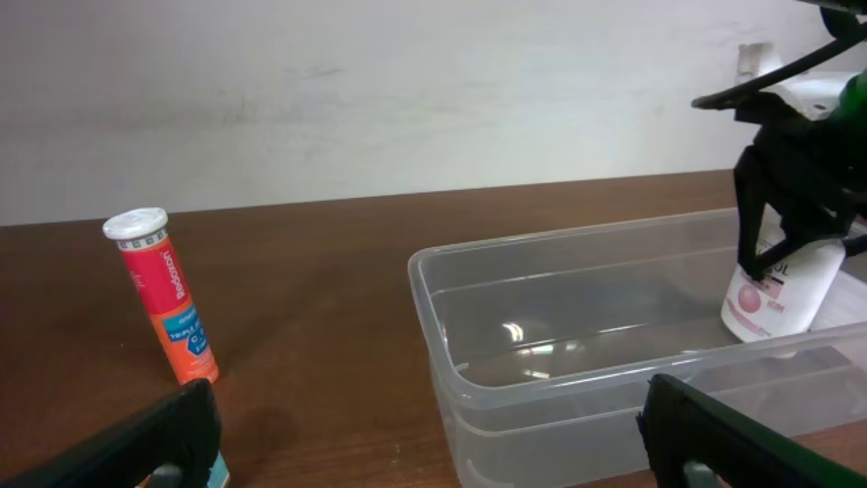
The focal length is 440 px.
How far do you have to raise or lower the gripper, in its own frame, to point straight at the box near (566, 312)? down: 12.7 cm
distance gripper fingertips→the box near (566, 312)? 27.1 cm
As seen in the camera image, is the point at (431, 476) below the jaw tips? yes
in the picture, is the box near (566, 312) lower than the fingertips no
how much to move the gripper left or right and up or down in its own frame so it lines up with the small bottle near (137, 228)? left: 17.5 cm and down: 3.1 cm
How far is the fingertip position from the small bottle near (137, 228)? 24.0 cm
